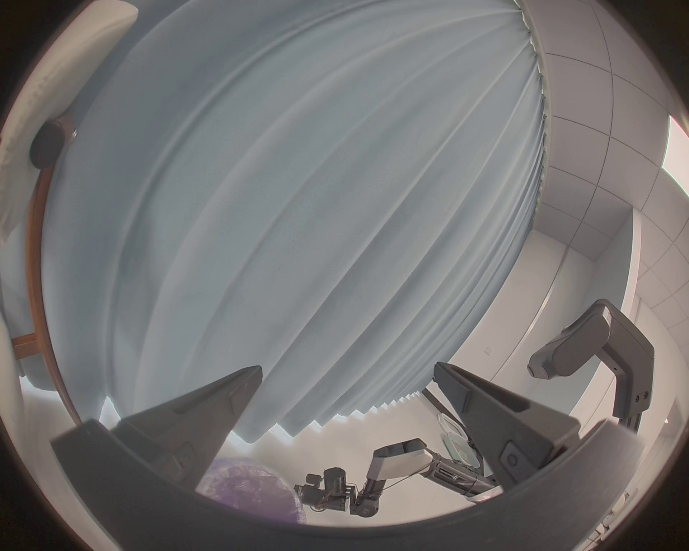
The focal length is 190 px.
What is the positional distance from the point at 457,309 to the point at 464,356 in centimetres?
152.2

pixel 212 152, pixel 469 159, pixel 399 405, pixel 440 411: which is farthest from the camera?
pixel 440 411

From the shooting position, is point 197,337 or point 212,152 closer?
point 212,152

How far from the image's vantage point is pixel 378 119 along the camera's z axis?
26.2cm

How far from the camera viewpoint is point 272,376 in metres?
0.388

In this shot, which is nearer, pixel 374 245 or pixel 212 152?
pixel 212 152

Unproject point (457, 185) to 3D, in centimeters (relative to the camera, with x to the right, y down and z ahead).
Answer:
(27.7, -22.1, 38.4)

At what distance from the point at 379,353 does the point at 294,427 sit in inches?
18.31

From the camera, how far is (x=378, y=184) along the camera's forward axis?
277 mm

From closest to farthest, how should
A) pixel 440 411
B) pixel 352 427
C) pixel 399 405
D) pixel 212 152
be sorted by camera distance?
pixel 212 152
pixel 352 427
pixel 399 405
pixel 440 411

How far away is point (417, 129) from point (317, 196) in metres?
0.221

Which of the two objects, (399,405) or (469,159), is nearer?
(469,159)

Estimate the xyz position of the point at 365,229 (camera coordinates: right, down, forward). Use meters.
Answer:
(0.034, -0.073, 0.283)

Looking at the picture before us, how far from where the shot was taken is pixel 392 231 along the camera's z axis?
15.50 inches

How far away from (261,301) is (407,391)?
5.848 ft

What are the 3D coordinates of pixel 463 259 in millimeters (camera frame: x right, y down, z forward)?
(482, -67, 671)

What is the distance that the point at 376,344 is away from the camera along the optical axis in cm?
56.0

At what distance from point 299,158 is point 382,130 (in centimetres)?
15.6

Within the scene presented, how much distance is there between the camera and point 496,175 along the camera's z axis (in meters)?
0.497

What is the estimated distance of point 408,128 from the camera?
26.5 centimetres

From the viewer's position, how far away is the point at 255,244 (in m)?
0.268

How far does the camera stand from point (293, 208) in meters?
0.274

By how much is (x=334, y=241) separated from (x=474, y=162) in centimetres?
44.0
